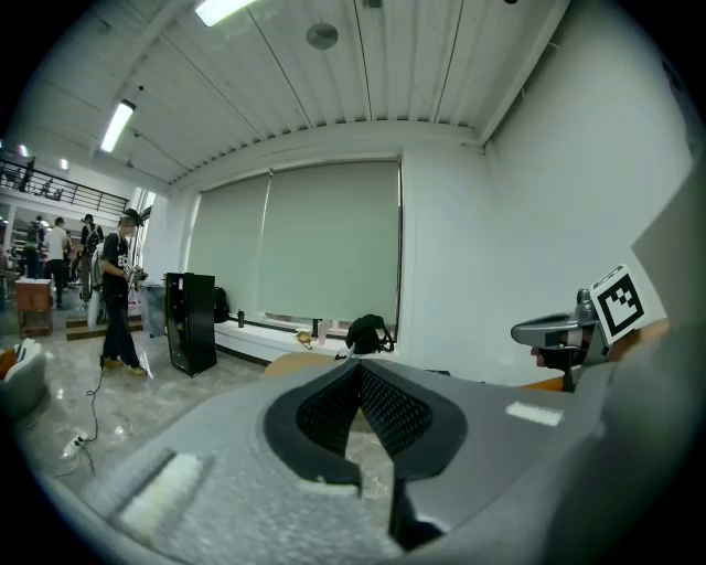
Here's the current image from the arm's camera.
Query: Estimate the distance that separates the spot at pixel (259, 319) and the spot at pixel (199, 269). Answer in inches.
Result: roughly 57.4 inches
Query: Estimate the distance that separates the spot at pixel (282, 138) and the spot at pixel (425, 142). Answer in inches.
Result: roughly 70.1 inches
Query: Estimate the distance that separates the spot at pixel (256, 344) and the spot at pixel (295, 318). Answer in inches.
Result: roughly 22.5 inches
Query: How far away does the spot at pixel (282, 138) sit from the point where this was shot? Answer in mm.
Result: roughly 1704 millimetres
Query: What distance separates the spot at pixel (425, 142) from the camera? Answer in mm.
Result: roughly 1506 millimetres
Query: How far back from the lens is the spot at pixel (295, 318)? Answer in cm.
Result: roughly 189.8 centimetres
